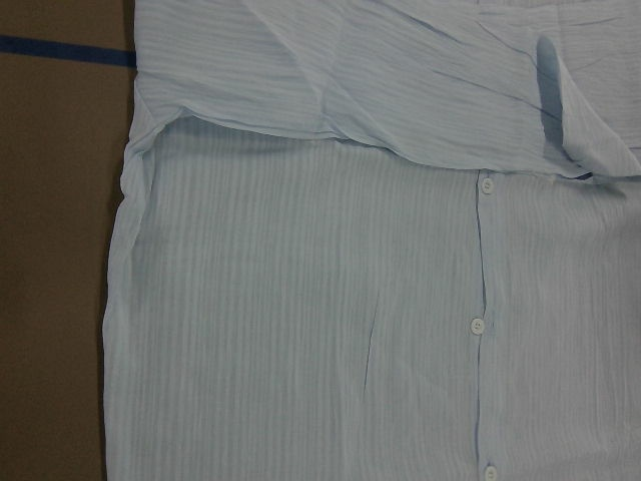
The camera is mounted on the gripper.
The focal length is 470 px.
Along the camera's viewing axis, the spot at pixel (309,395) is 30.6 centimeters out.
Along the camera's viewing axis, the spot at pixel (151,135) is 27.3 centimeters out.
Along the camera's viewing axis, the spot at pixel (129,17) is 28.6 centimeters out.
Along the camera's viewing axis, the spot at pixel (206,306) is 28.7 centimeters out.
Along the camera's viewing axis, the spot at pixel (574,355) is 39.0 centimeters out.
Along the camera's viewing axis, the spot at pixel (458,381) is 34.8 centimeters out.
